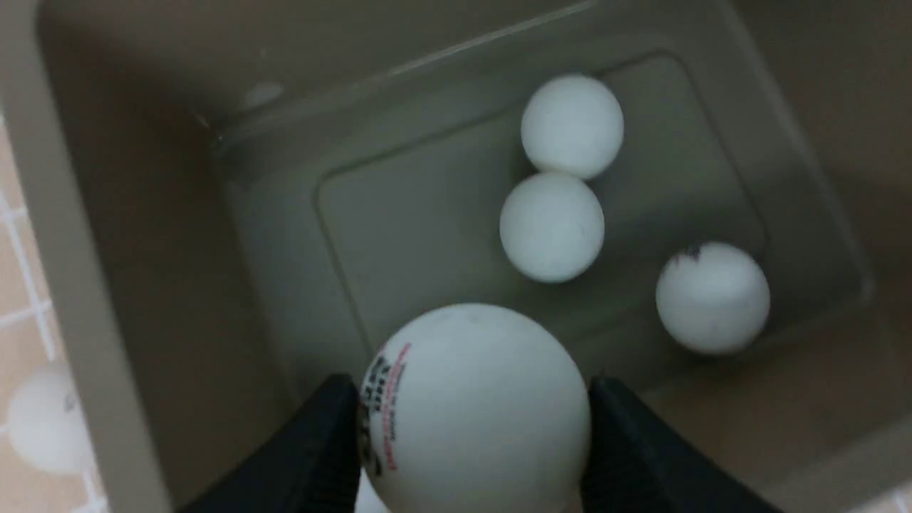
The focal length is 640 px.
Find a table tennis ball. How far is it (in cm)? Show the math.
Pixel: (473, 440)
Edges: (362, 408), (588, 408)
Size in the image = 588 − 362 = 226 px
True size ≈ 3.7 cm
Distance = focal length × true size / size in the image = 640 × 3.7 / 226 = 10.5 cm
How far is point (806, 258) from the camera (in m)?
0.28
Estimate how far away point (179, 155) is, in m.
0.24
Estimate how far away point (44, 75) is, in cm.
18.2
